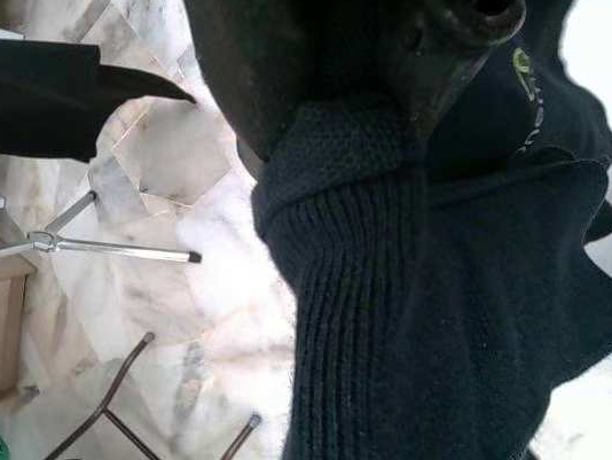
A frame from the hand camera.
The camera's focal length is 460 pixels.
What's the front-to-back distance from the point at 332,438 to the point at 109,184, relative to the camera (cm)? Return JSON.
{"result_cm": 119}
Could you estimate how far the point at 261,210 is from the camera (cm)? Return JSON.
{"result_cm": 7}
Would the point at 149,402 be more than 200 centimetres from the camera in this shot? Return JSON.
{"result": false}
